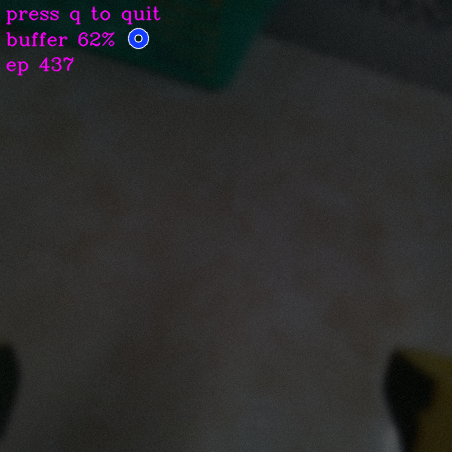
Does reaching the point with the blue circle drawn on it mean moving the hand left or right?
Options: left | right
left
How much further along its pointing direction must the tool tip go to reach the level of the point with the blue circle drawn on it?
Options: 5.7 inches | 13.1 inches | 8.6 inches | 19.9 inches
13.1 inches
